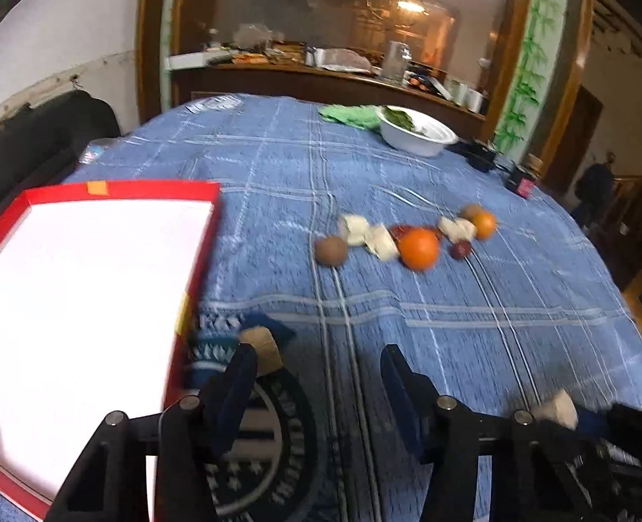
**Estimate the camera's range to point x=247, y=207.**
Looks like 22.6 cm.

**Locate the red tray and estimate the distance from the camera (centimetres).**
x=114, y=190, 18.8 cm

